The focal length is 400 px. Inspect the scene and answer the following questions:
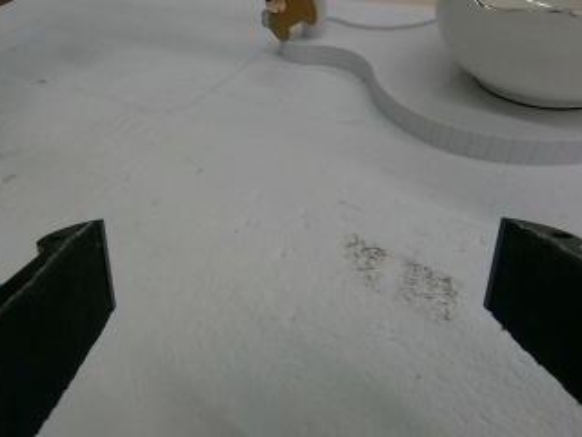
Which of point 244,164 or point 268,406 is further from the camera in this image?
point 244,164

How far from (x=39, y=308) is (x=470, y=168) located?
20.7 cm

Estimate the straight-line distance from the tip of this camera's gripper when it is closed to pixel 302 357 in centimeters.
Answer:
5.7

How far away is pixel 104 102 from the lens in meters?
0.296

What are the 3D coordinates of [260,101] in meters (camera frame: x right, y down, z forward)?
(-0.022, -0.083, 0.279)

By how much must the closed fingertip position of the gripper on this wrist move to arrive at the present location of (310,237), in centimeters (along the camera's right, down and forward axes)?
(1.0, 0.3, 7.5)

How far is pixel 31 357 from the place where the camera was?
60 millimetres

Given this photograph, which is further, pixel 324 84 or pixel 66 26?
pixel 66 26

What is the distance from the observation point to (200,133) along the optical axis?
255mm

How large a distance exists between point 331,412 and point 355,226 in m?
0.085

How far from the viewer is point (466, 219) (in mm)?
190

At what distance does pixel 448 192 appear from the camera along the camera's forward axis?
0.203m

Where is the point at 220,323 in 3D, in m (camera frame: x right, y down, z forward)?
(-0.029, 0.043, 0.159)

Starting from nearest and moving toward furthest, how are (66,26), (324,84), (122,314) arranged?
(122,314), (324,84), (66,26)

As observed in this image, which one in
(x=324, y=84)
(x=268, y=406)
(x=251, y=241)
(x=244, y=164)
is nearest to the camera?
(x=268, y=406)

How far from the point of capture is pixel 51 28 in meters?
0.432

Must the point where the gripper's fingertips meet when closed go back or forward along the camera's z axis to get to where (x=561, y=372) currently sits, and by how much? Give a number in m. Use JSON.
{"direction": "back", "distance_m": 0.033}

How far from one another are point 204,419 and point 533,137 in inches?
7.90

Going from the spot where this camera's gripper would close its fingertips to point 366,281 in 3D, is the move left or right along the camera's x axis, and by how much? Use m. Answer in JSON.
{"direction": "right", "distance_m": 0.033}

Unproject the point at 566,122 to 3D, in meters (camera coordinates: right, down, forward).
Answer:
(0.140, -0.049, 0.214)

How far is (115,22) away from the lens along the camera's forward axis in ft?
1.391

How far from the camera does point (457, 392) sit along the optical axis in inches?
5.39

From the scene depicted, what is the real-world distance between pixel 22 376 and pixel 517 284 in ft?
0.316

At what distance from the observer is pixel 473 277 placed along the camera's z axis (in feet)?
0.551

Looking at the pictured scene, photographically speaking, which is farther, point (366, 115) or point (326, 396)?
point (366, 115)

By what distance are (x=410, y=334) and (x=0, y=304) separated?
0.440 ft

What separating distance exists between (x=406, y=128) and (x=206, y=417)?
0.188 metres
